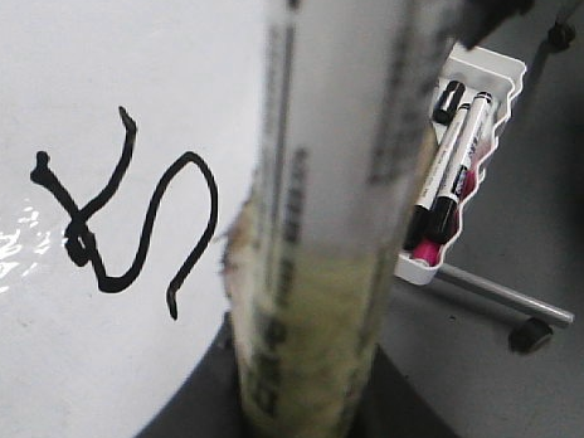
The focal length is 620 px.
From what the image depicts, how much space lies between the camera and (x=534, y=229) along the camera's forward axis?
48.92 inches

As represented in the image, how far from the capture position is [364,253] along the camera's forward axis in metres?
0.06

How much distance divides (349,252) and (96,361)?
16.2 centimetres

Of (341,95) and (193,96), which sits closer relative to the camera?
(341,95)

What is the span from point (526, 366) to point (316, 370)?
1.14 metres

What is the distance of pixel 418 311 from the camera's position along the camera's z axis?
116.3cm

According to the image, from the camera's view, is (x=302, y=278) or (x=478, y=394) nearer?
(x=302, y=278)

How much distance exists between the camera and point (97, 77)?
0.21m

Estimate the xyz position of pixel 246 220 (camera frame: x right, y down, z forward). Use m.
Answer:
(-0.005, 0.000, 0.072)

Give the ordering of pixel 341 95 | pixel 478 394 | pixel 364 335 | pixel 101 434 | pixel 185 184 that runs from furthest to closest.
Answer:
pixel 478 394, pixel 185 184, pixel 101 434, pixel 364 335, pixel 341 95

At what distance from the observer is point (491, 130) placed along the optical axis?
493 millimetres

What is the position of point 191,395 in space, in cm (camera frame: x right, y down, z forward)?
(-1.3, 2.3, 8.4)

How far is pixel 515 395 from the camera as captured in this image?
3.552 ft

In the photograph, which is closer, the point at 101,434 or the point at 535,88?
the point at 101,434

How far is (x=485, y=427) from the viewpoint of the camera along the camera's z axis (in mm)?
1055

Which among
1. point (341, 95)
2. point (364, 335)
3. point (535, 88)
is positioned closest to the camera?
point (341, 95)

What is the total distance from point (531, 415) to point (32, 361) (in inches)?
40.85

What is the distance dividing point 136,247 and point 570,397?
41.68 inches

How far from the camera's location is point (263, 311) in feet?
0.23

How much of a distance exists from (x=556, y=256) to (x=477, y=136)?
2.724 feet

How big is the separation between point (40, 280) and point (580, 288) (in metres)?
1.17

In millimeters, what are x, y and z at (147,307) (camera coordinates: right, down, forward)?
(-49, 30, 214)

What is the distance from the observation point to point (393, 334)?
44.94 inches
